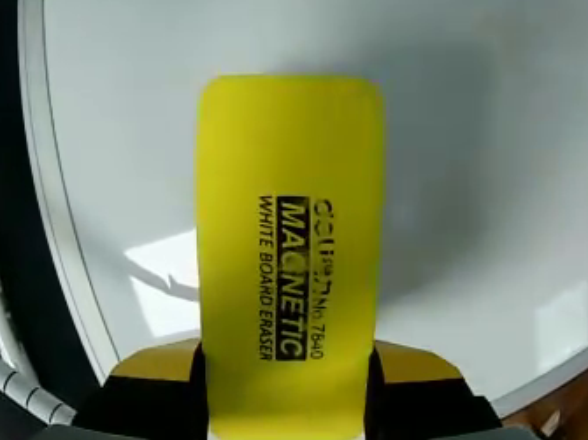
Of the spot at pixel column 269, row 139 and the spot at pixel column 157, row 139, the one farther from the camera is the spot at pixel column 157, row 139.
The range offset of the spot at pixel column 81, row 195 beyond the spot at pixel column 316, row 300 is 0.056 m.
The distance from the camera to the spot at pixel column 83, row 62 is 0.137 m.
